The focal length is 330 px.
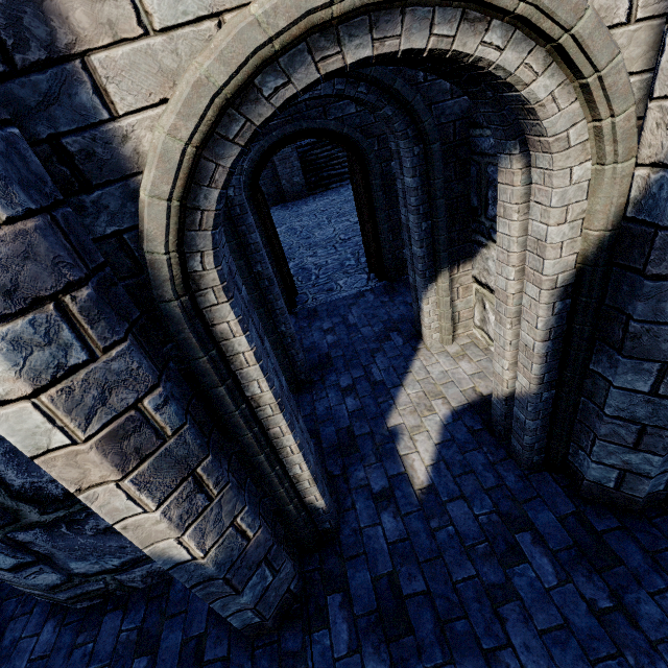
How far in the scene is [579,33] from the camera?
122 centimetres

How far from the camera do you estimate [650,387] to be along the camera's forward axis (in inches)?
74.4

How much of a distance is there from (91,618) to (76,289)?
3.24 meters

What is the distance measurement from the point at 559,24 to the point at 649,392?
1.89 m

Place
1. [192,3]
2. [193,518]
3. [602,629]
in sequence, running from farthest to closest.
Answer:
[602,629] > [193,518] > [192,3]

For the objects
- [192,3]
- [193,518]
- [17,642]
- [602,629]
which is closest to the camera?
[192,3]

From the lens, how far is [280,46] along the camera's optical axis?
3.66ft

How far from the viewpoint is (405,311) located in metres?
5.46

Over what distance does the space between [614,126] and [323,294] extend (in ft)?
17.8

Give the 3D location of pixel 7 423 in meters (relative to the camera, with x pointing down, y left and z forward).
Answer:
(0.31, 1.11, 1.14)

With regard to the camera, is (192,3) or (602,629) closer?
(192,3)

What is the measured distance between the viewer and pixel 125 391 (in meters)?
1.32

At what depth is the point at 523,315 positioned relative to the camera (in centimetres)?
222

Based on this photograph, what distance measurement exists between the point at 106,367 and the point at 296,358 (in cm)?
308

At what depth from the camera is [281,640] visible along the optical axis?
2377mm

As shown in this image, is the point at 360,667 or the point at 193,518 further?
the point at 360,667

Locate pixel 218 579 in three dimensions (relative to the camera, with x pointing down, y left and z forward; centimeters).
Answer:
(141, 66, 191)

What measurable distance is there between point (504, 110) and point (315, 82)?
1084 mm

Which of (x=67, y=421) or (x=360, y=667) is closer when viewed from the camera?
(x=67, y=421)

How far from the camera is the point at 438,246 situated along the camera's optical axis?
3.76 meters

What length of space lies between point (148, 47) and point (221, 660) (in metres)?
3.51

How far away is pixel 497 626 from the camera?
7.11 feet

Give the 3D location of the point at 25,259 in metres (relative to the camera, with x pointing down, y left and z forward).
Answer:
(-0.23, 0.95, 1.03)
